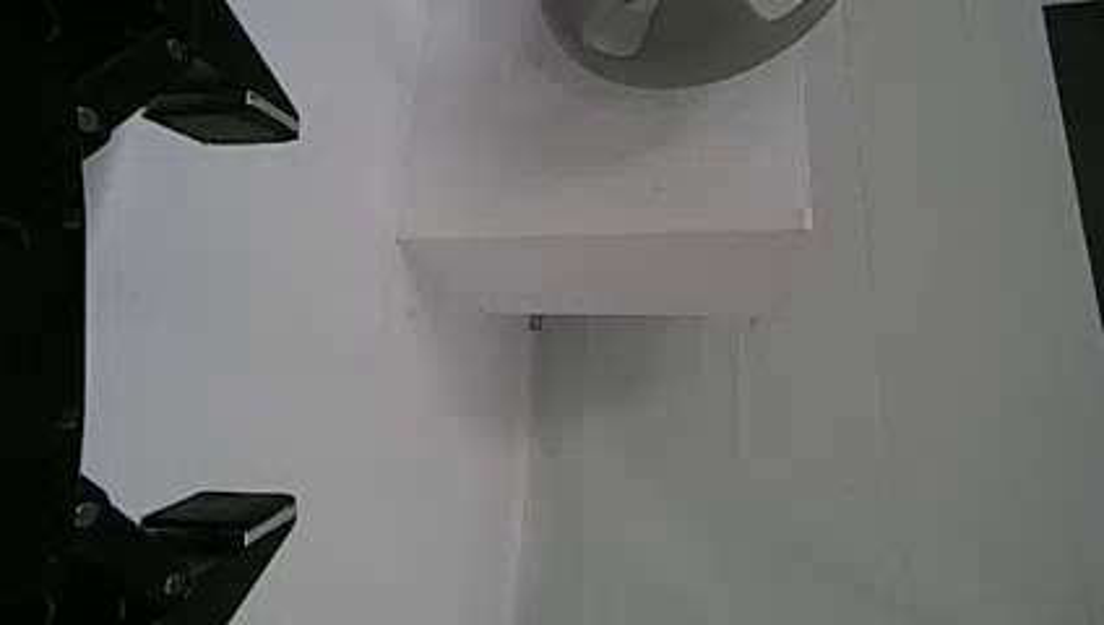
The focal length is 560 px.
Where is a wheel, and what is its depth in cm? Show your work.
Location: (675, 50)
Edge pixels: (558, 44), (795, 44)
Size in pixels = 795 - 558 = 237 px
True size ~ 20.3 cm
Depth = focal length * true size / size in pixels = 560 * 20.3 / 237 = 48.0 cm
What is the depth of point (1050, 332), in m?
0.956
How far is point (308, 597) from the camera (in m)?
0.454
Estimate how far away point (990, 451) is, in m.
0.920
